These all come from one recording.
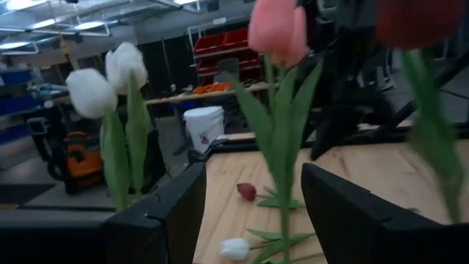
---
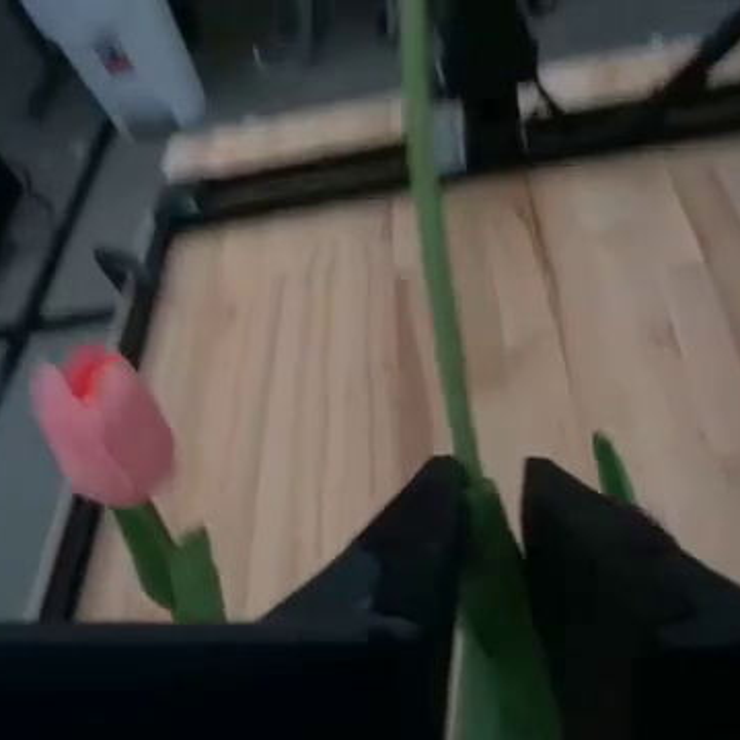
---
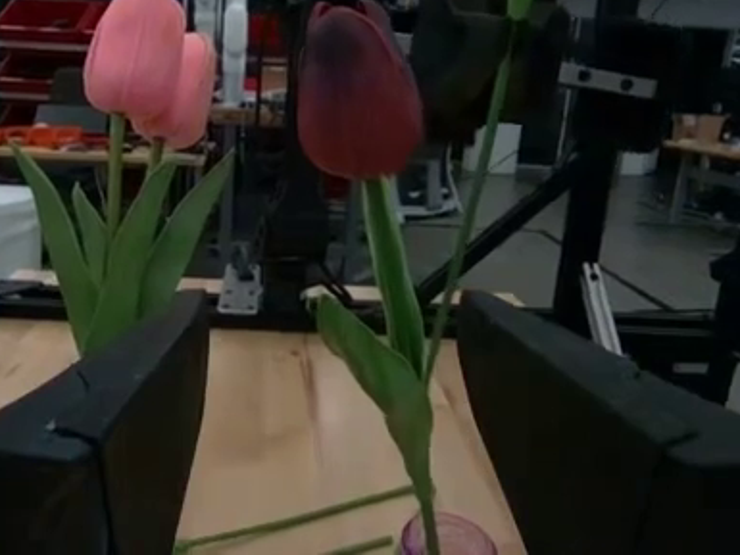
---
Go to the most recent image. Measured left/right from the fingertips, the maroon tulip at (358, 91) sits 0.3 in to the right.
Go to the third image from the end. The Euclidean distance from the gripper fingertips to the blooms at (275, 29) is 4.3 in.
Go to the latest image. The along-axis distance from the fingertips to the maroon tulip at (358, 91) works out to 2.2 in.
